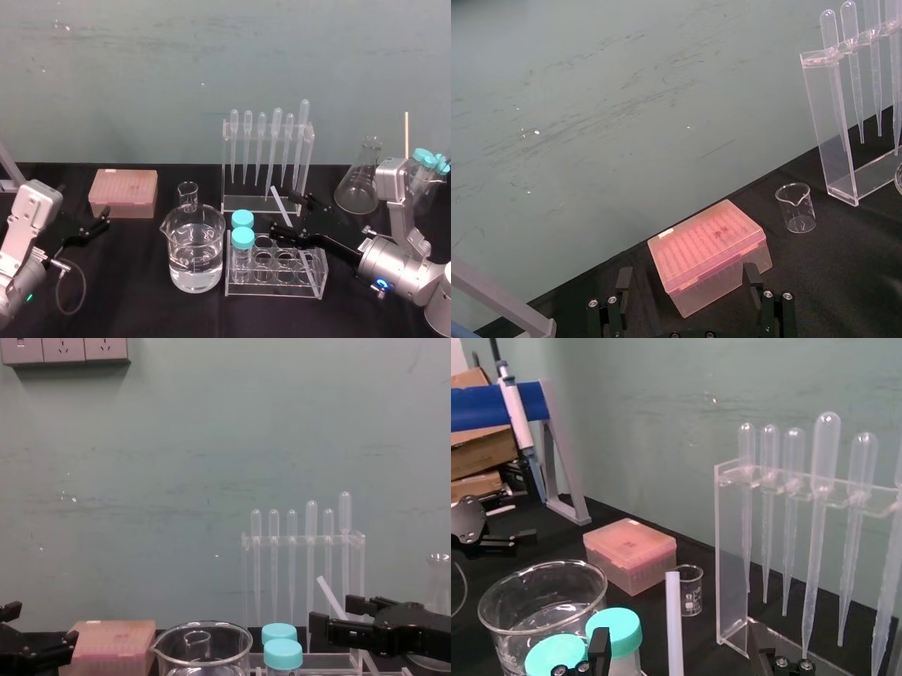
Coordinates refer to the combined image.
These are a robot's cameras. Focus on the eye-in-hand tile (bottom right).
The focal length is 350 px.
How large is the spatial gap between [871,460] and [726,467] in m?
0.113

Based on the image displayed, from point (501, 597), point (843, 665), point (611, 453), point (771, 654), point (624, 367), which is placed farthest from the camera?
point (611, 453)

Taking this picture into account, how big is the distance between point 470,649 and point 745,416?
0.651 metres

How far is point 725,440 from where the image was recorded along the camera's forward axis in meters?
0.820

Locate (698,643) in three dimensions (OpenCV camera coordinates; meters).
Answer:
(0.023, 0.143, 0.356)

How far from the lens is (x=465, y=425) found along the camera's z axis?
542 mm

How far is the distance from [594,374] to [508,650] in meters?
1.073

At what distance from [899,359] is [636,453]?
726 mm

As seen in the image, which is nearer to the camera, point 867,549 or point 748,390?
point 867,549

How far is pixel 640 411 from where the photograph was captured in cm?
102.1

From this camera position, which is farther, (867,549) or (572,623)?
(867,549)

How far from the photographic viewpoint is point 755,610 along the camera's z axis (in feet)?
1.305

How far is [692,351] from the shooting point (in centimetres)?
81.0

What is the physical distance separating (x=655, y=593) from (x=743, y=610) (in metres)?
0.125

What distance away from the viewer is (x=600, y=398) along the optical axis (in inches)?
45.43

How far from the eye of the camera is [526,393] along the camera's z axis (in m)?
0.604

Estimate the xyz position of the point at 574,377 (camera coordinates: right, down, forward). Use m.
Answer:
(-0.370, -0.469, 1.242)

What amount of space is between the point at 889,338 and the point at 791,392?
172 mm

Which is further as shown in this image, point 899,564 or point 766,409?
point 766,409

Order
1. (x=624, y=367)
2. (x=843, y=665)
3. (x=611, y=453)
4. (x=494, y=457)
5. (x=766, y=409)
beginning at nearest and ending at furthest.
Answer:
1. (x=843, y=665)
2. (x=766, y=409)
3. (x=624, y=367)
4. (x=611, y=453)
5. (x=494, y=457)

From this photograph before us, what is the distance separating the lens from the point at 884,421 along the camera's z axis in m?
0.568

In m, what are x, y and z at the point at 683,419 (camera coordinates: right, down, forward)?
(0.018, -0.225, 0.897)

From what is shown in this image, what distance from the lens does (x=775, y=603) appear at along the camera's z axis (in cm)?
41.0
